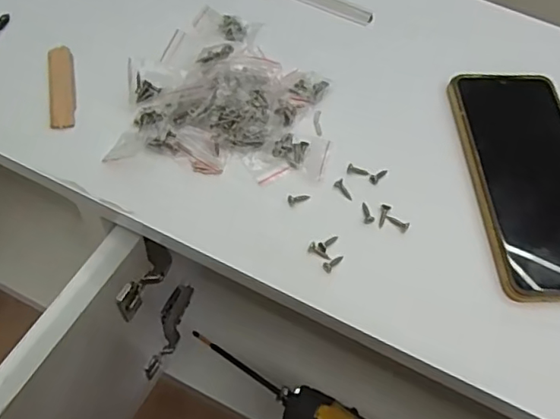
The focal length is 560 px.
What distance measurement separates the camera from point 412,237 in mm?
377

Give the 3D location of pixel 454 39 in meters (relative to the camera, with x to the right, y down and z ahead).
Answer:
(0.139, -0.137, 0.451)

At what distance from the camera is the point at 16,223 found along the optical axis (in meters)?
0.84

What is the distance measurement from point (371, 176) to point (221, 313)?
0.44 meters

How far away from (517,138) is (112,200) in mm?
288

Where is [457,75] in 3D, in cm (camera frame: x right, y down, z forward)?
(13.5, -10.3, 43.3)

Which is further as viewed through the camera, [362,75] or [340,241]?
[362,75]

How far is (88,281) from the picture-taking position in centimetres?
39.0

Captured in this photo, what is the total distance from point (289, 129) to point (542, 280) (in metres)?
0.19

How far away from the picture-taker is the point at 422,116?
1.375 ft

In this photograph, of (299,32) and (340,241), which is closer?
(340,241)

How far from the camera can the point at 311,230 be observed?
369mm

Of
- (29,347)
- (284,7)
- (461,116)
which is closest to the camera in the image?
(29,347)

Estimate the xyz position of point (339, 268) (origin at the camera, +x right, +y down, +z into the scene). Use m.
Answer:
(0.037, 0.036, 0.361)

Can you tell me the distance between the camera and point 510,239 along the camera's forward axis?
37.6 cm

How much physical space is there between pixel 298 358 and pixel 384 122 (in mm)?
482

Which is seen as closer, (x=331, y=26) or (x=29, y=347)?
(x=29, y=347)

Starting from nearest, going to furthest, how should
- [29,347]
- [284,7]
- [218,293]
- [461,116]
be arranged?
[29,347]
[461,116]
[284,7]
[218,293]

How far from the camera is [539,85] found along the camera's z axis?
438mm

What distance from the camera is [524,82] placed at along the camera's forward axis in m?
0.44

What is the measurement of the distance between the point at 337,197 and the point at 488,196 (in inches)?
3.94

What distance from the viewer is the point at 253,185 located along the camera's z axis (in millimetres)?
379

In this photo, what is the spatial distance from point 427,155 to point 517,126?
7.4 centimetres
